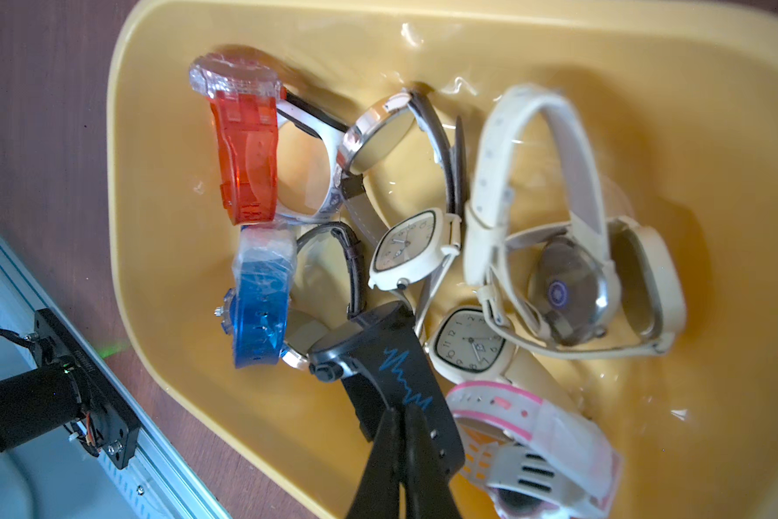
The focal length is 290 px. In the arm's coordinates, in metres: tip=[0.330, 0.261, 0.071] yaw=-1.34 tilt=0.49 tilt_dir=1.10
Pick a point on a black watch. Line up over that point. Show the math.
Black watch: pixel (378, 345)
Spot straight below the gripper: (439, 372)
Offset right in the image ≈ -0.016 m
Offset up in the image ≈ 0.018 m
Image right, in the arm's axes = (cos(yaw), sin(yaw)) = (cos(-1.34), sin(-1.34)) = (0.229, -0.973)
Image up, in the arm's axes = (-sin(yaw), cos(yaw)) = (0.973, 0.229)
Move = offset right · image right + offset up · image up = -0.016 · (0.229, -0.973) + 0.018 · (0.973, 0.229) = (0.014, 0.020) m
Target = tip + move = (0.330, 0.261) + (0.014, 0.020) = (0.344, 0.281) m
Distance to move = √(0.014² + 0.020²) = 0.024 m
Already lined up (within 0.02 m)? 0.024 ≥ 0.02, so no
